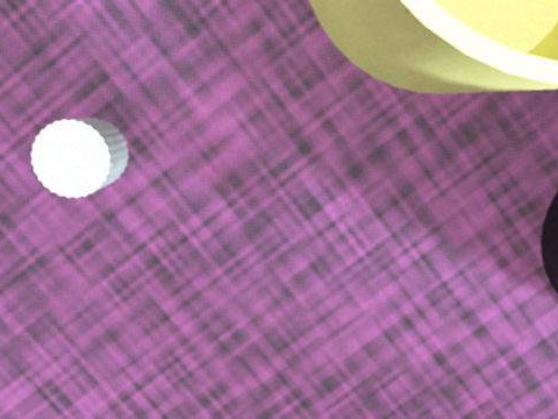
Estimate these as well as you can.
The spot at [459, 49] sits 7.9 centimetres from the camera.
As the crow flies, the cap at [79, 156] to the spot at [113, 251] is 3.4 centimetres.
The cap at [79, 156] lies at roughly 14.2 centimetres from the camera.
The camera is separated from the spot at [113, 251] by 16.5 centimetres.
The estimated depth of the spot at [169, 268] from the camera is 16.6 centimetres.
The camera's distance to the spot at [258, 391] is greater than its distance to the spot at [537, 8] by 2.4 centimetres.
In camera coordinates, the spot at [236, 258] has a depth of 16.6 centimetres.
